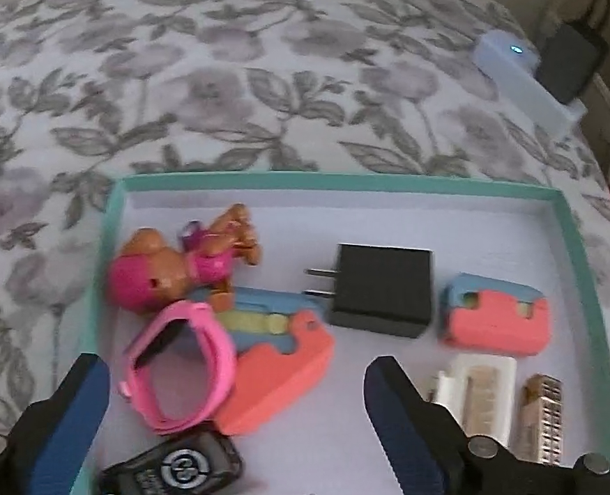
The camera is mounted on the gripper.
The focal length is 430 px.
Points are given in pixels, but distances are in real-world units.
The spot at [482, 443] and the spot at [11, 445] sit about 94mm from each other.
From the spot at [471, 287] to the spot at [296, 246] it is 107mm.
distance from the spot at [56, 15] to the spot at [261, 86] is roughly 266mm
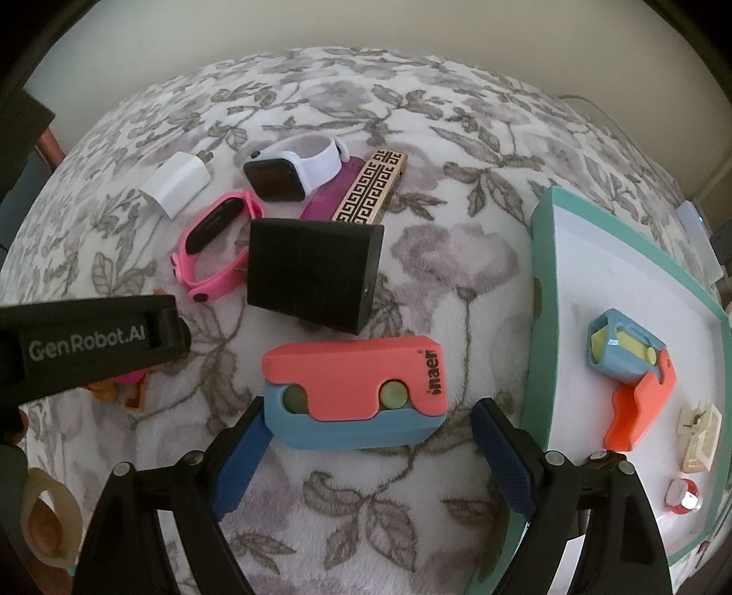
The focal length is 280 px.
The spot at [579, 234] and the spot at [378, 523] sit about 209mm from each other.
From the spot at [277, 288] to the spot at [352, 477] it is 86mm.
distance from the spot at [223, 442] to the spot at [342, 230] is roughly 83mm
